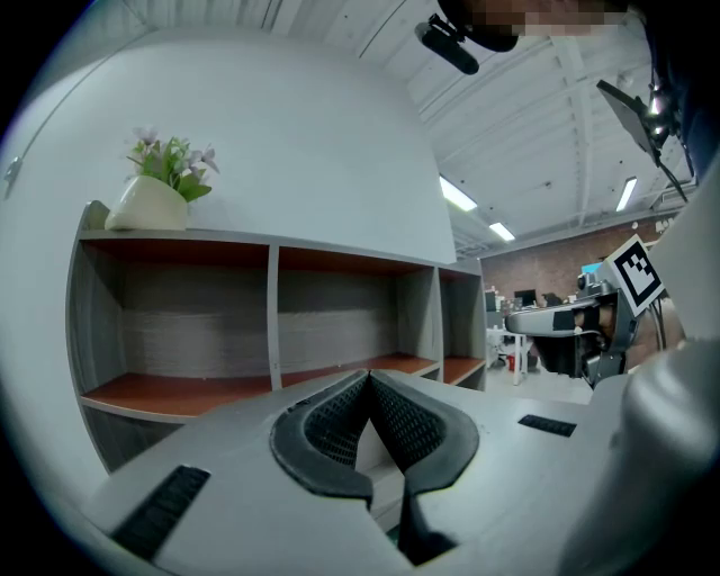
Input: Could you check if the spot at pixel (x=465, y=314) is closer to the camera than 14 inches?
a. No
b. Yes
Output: a
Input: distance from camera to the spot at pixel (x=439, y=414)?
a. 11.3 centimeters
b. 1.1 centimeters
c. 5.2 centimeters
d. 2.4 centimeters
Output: c
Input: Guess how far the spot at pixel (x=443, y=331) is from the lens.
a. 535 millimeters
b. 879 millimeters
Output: a
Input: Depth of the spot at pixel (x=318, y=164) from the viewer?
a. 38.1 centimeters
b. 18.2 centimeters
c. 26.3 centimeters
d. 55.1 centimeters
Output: a
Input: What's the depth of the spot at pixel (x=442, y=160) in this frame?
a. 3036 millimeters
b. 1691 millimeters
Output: b
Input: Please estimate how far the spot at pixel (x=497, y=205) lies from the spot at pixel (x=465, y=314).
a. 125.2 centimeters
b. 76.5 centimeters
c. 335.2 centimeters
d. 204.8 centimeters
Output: c
